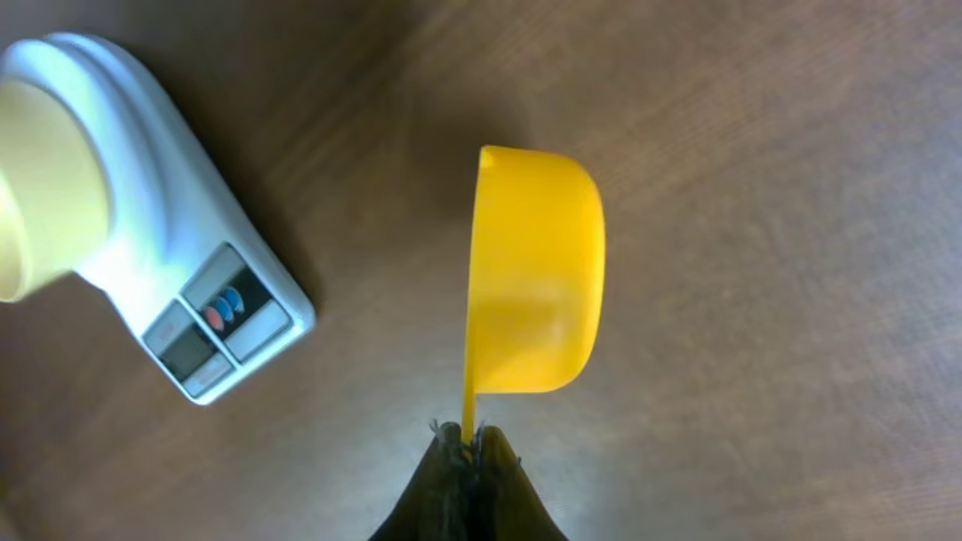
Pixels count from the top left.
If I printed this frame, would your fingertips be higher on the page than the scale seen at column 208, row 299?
no
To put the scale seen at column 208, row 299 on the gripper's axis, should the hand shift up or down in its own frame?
down
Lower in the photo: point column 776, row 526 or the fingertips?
point column 776, row 526
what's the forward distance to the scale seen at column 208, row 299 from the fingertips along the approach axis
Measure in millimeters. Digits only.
176
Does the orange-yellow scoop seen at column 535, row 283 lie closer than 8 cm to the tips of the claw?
yes
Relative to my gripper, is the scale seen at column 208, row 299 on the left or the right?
left
